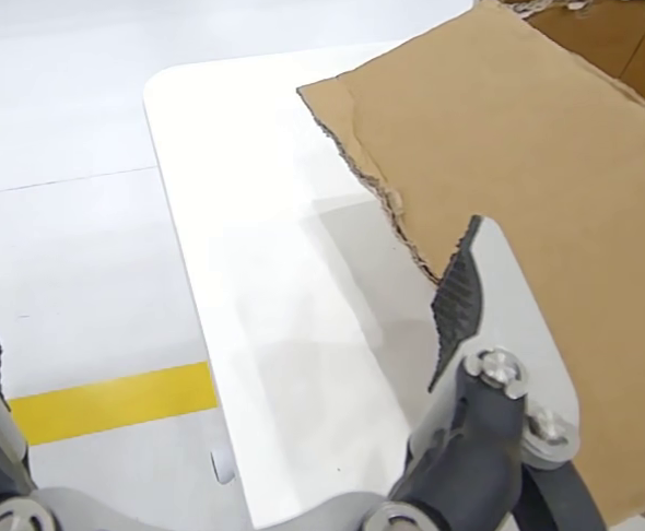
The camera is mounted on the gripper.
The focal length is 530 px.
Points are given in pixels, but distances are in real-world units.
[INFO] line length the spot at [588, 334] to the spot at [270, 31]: 1945 millimeters
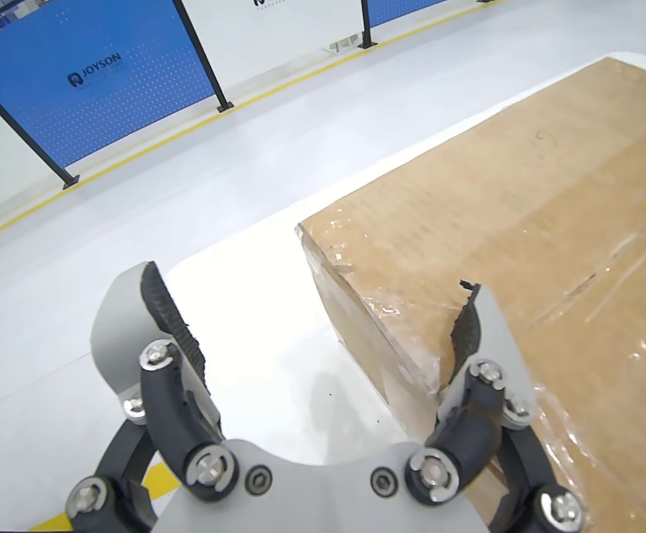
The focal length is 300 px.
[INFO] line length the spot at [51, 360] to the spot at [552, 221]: 1776 millimeters
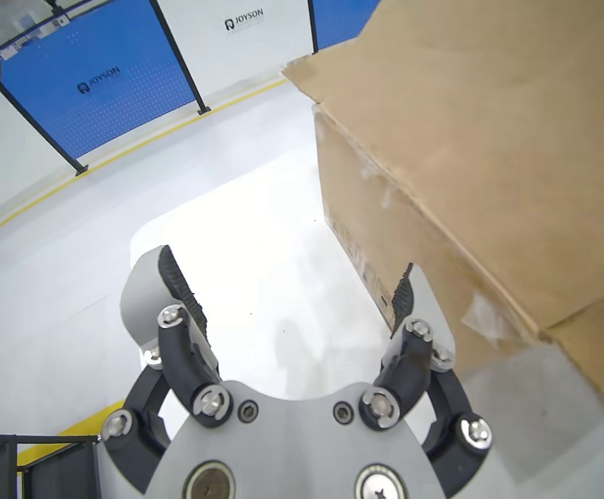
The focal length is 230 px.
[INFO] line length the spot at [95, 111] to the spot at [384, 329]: 2956 millimeters
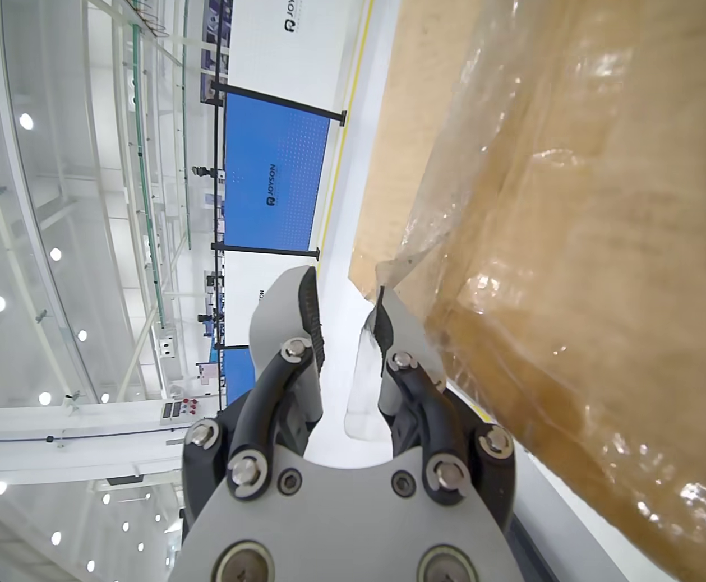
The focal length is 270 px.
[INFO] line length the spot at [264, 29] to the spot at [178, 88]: 6210 millimeters
